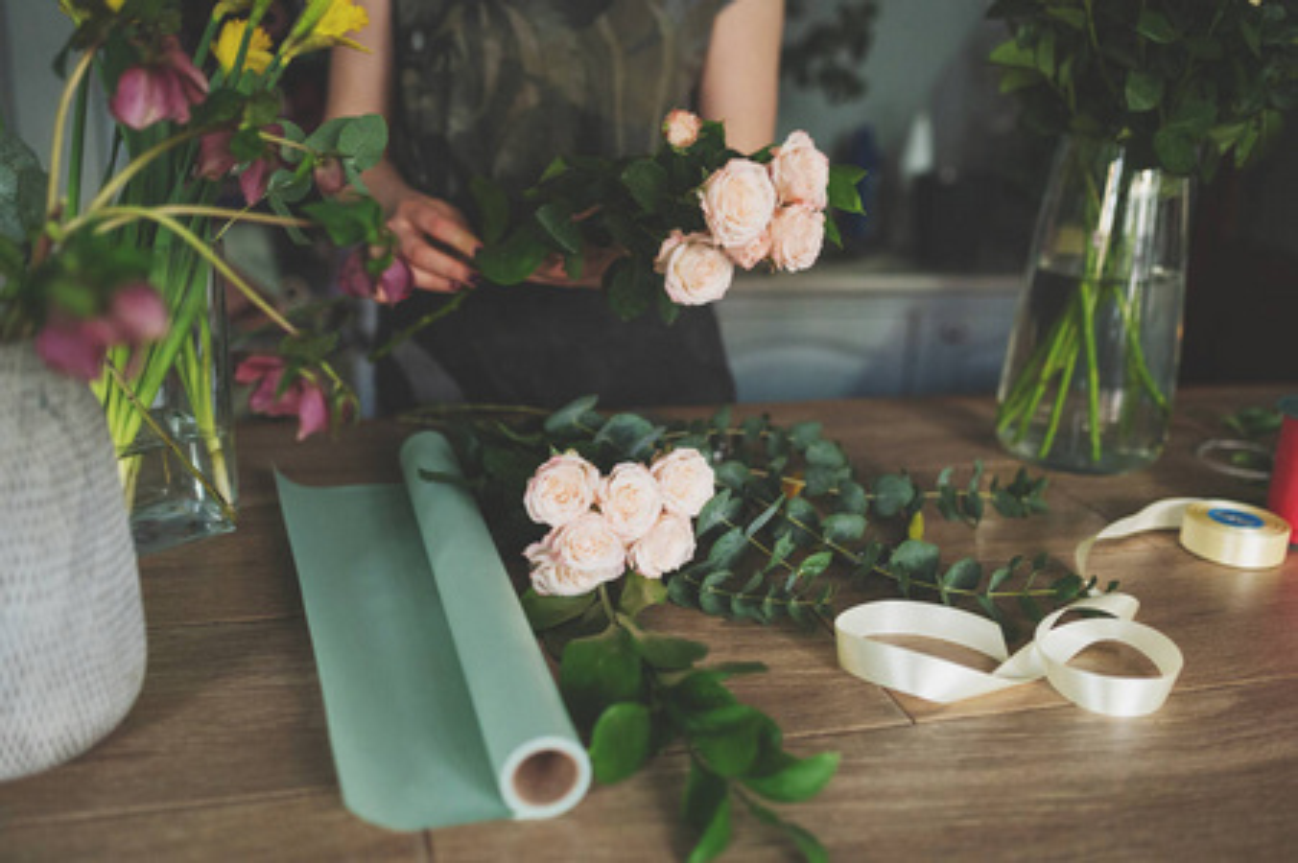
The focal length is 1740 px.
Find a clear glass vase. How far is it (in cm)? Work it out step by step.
Location: (1097, 314)
Edges: (1074, 470), (1121, 148)
Span in the image = √((1121 − 1074)² + (470 − 148)²) = 325 px
Actual span ≈ 28.0 cm
Distance from the camera = focal length × actual span ÷ span in the image = 1740 × 28.0 ÷ 325 = 149.9 cm
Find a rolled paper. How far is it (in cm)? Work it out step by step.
Location: (427, 654)
Edges: (361, 487), (493, 818)
Span in the image = √((493 − 361)² + (818 − 487)²) = 356 px
Actual span ≈ 21.9 cm
Distance from the camera = focal length × actual span ÷ span in the image = 1740 × 21.9 ÷ 356 = 107.0 cm
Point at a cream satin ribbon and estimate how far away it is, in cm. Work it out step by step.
Location: (1054, 637)
Edges: (853, 671), (1285, 550)
Span in the image = √((1285 − 853)² + (671 − 550)²) = 449 px
Actual span ≈ 29.7 cm
Distance from the camera = focal length × actual span ÷ span in the image = 1740 × 29.7 ÷ 449 = 115.1 cm
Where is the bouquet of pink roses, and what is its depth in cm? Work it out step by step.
Location: (672, 217)
Edges: (484, 237), (859, 197)
Span in the image = √((859 − 484)² + (237 − 197)²) = 377 px
Actual span ≈ 26.7 cm
Distance from the camera = focal length × actual span ÷ span in the image = 1740 × 26.7 ÷ 377 = 123.2 cm
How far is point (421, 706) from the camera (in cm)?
105.5
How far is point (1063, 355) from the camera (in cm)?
150.3
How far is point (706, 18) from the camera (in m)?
1.72
